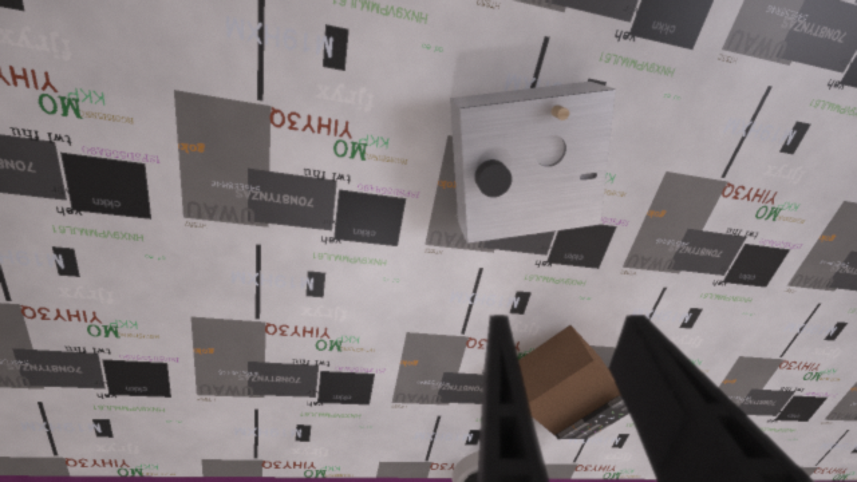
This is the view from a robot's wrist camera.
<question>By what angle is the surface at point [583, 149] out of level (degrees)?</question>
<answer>0 degrees</answer>
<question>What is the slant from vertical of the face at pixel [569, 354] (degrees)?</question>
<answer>0 degrees</answer>
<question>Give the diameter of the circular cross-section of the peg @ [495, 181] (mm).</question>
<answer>25 millimetres</answer>
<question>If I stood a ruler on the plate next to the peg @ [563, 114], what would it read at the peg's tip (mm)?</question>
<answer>12 millimetres</answer>
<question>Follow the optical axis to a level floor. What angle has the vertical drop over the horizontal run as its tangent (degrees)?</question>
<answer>61 degrees</answer>
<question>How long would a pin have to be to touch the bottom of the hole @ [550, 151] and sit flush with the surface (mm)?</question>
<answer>4 millimetres</answer>
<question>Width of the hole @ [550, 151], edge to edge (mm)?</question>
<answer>24 millimetres</answer>
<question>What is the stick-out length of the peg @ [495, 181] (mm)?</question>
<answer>12 millimetres</answer>
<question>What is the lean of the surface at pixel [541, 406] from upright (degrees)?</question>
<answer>90 degrees</answer>
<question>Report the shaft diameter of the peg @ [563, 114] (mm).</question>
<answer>8 millimetres</answer>
